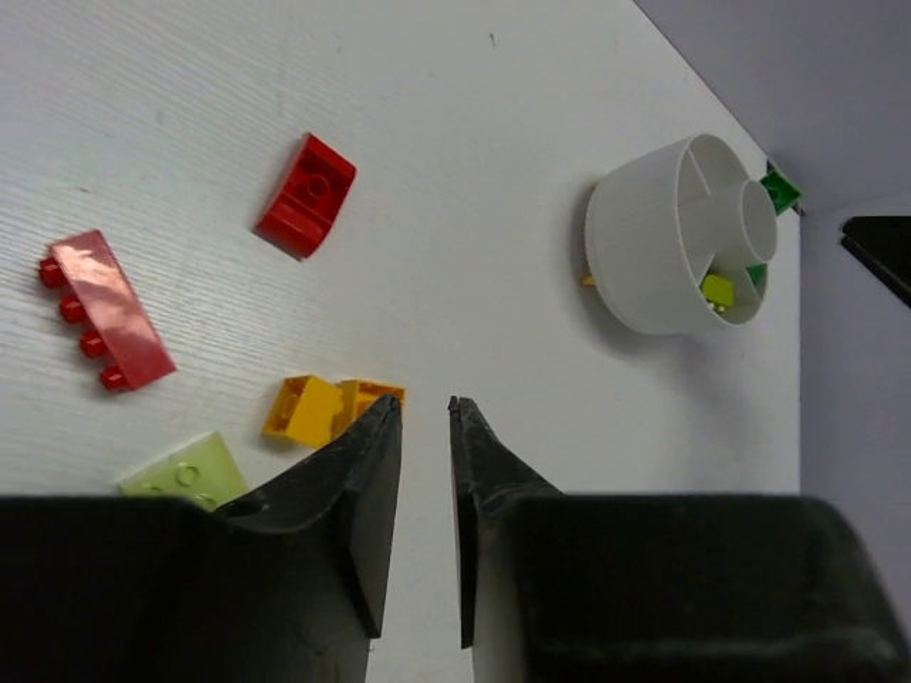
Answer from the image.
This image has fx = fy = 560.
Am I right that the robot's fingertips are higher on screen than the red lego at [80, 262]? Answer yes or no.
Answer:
No
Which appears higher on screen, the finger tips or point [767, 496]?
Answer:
The finger tips
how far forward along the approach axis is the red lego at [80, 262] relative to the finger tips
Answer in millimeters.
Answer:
77 millimetres
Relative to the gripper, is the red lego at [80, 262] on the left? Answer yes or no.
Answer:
Yes
